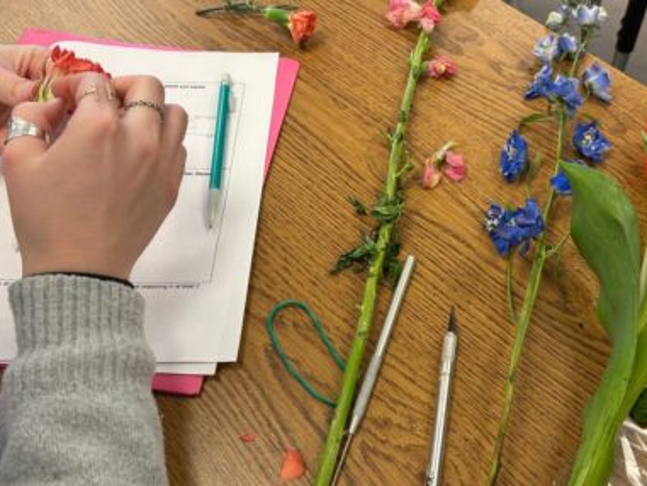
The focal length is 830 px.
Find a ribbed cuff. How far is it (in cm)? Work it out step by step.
Position in the image: (78, 335)
Edge pixels: (16, 323), (150, 349)
Span in the image = √((150 − 16)² + (349 − 323)²) = 136 px
Physical span ≈ 7.8 cm
Distance = focal length × physical span ÷ span in the image = 830 × 7.8 ÷ 136 = 47.6 cm
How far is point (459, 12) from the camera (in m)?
0.696
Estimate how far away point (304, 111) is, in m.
0.653
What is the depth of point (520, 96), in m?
0.648
